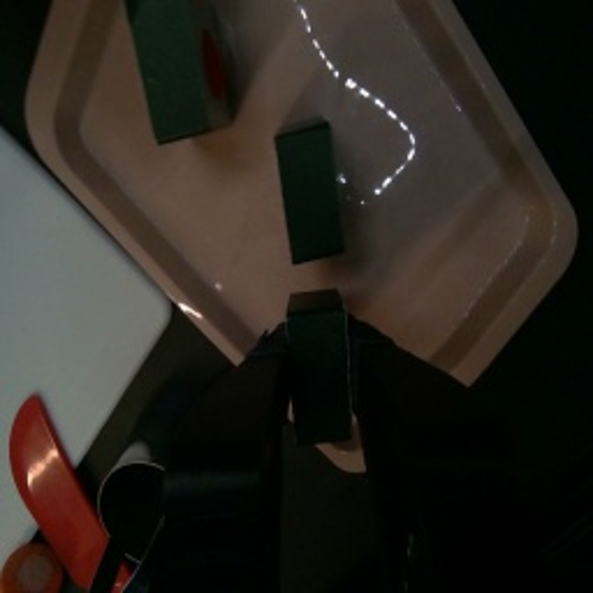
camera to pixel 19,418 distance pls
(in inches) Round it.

~8 in

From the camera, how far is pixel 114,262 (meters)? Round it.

~0.18 m

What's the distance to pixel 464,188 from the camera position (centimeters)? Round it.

~17 cm

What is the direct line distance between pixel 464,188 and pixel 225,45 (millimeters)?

~116 mm

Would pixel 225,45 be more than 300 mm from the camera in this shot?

No

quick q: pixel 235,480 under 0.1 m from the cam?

Yes

